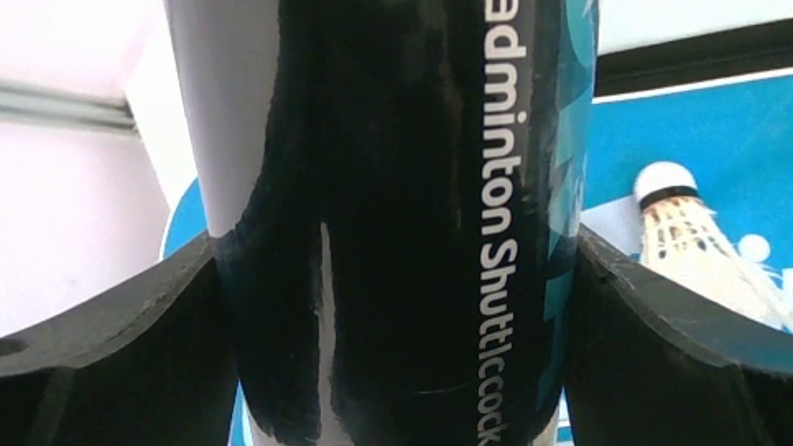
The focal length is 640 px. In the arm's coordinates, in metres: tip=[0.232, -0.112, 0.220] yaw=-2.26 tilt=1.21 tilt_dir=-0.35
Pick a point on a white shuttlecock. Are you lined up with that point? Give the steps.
White shuttlecock: pixel (688, 249)
Spot straight below the gripper: (667, 247)
Gap right in the picture ≈ 0.009 m
Gap up in the picture ≈ -0.002 m
Picture right, in the arm's axes = (cos(yaw), sin(yaw)) = (cos(-2.26), sin(-2.26)) = (-0.636, -0.772)
Picture up, in the arm's axes = (-sin(yaw), cos(yaw)) = (0.772, -0.636)
Move = gap right × picture right + gap up × picture up = 0.009 × (-0.636, -0.772) + (-0.002) × (0.772, -0.636) = (-0.007, -0.006) m
Target = tip + move = (0.232, -0.112) + (-0.007, -0.006) = (0.225, -0.118) m
Length of the move = √((-0.007)² + (-0.006)²) = 0.009 m
Lined up (within 0.02 m)? 0.009 < 0.02, so yes
